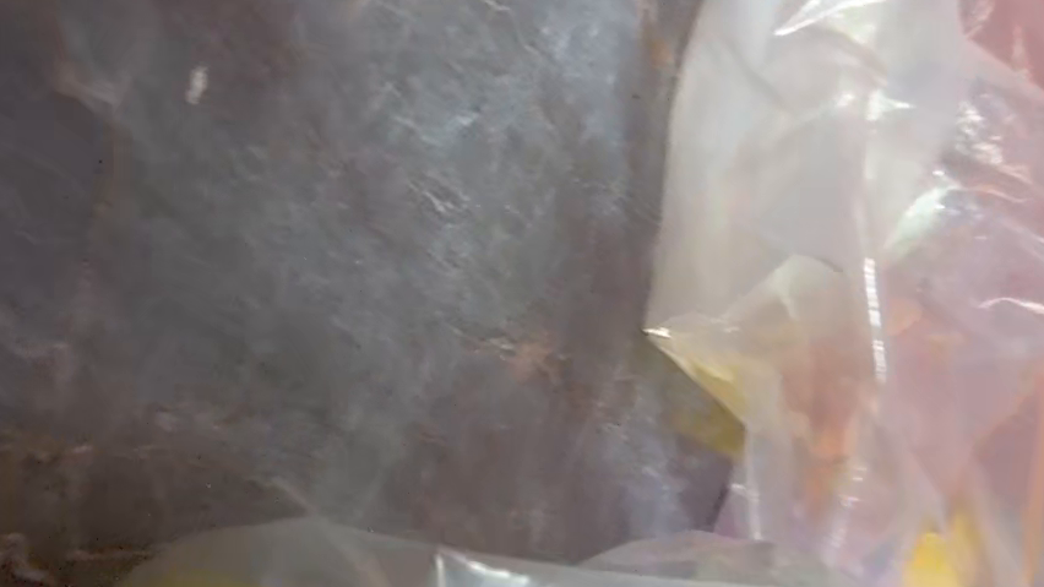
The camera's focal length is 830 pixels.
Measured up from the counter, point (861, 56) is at 2.4 in.
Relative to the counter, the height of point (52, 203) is 0.0 in.
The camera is 4.3 in above the counter.
